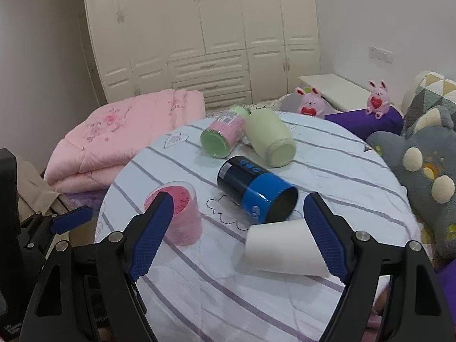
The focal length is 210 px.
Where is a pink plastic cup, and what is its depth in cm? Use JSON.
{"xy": [184, 230], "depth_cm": 22.9}
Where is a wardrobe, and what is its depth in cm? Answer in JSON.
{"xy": [205, 2], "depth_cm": 159.5}
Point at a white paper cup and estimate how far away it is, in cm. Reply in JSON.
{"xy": [279, 246], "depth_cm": 17.8}
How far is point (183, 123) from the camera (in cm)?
111.6
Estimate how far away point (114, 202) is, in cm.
32.8
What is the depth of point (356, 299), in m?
0.043
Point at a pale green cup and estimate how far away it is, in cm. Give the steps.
Position in the image: (268, 135)
Opposite edges: (252, 146), (287, 126)
Apparent span = sqrt((287 - 252)^2 + (146 - 126)^2) = 40 px
Actual span ≈ 7.4 cm
Depth = focal length * actual span / apparent span = 210 * 7.4 / 40 = 38.9 cm
